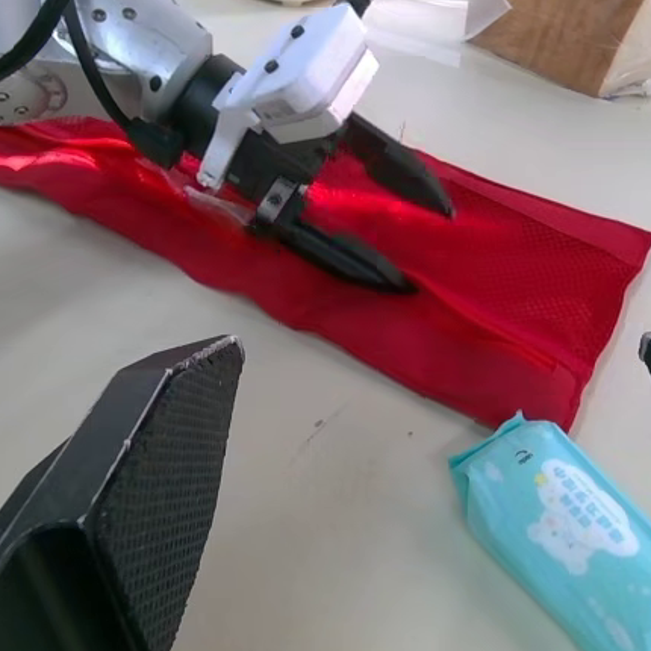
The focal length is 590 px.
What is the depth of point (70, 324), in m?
0.272
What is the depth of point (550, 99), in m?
0.494
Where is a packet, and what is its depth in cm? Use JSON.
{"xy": [589, 551], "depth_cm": 18.8}
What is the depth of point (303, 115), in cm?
21.8
